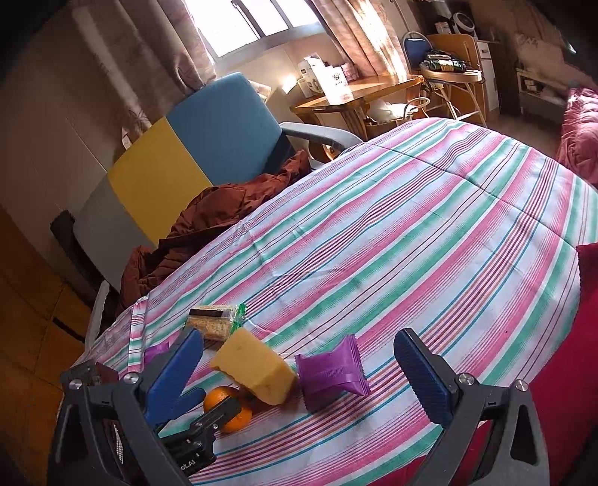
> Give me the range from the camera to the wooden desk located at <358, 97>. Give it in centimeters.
67.4
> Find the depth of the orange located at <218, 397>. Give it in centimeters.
17.9
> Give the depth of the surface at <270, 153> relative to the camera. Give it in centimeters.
86.9
